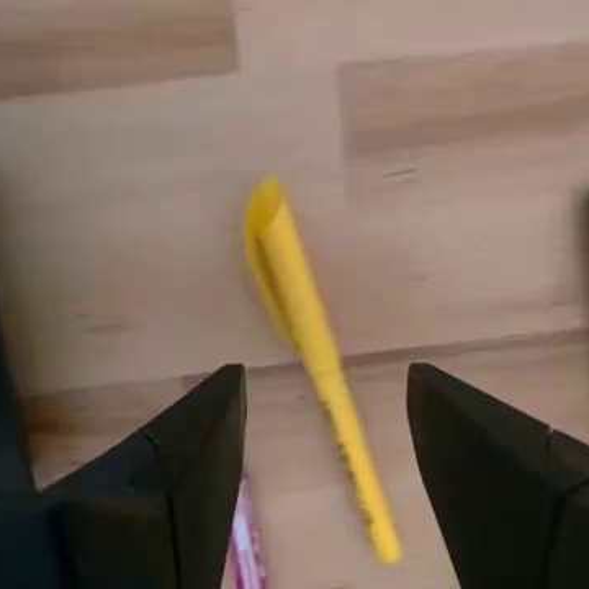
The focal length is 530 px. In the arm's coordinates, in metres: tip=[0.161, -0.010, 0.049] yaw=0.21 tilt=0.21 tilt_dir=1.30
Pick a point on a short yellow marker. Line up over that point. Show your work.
Short yellow marker: at (303, 328)
Spot straight below the gripper: (295, 328)
Offset right in the picture ≈ 0.002 m
Offset up in the picture ≈ 0.000 m
Picture right, in the arm's axes = (cos(yaw), sin(yaw)) = (cos(0.21), sin(0.21)) = (0.978, 0.208)
Picture up, in the arm's axes = (-sin(yaw), cos(yaw)) = (-0.208, 0.978)
Move = offset right · picture right + offset up · picture up = 0.002 · (0.978, 0.208) + 0.000 · (-0.208, 0.978) = (0.002, 0.000) m
New position = tip + move = (0.161, -0.010) + (0.002, 0.000) = (0.163, -0.010) m
Length of the move = √(0.002² + 0.000²) = 0.002 m
Already lined up (within 0.02 m)? 0.002 < 0.02, so yes
